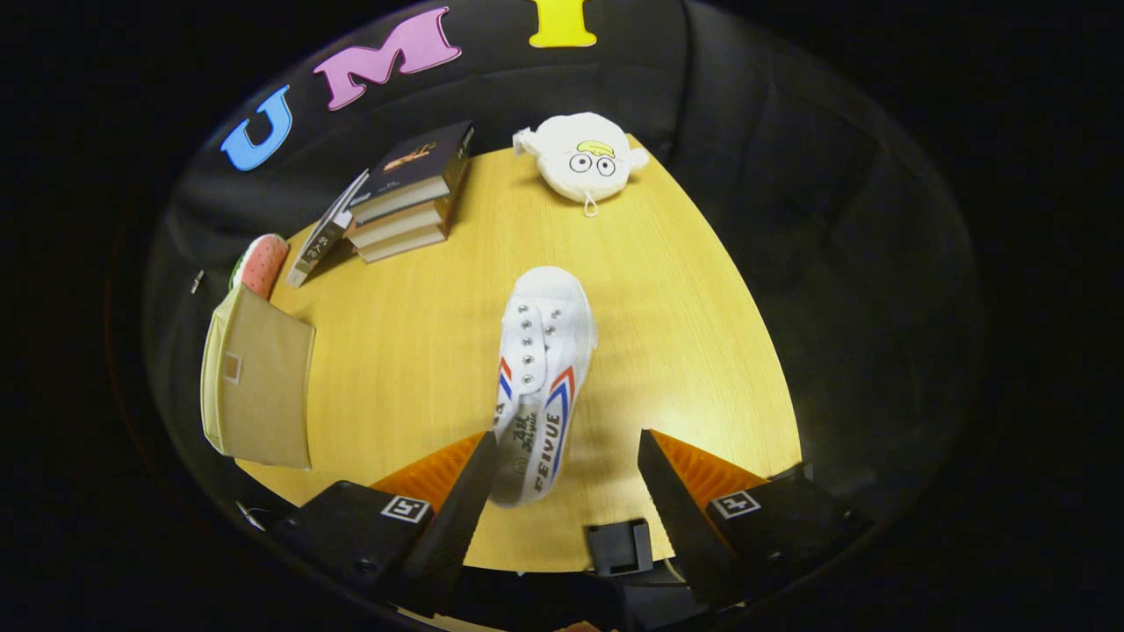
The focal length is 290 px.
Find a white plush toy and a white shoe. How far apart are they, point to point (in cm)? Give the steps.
White plush toy: pixel (580, 143), depth ≈ 31.4 cm
White shoe: pixel (548, 334), depth ≈ 25.5 cm
Offset across the image ≈ 29.4 cm
Depth offset = 31.4 - 25.5 = 5.9 cm
Distance = sqrt(offset across the image^2 + depth offset^2) = sqrt(29.4^2 + 5.9^2) = 30.0 cm
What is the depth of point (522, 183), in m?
0.45
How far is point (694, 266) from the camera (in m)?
0.33
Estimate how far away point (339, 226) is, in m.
0.32
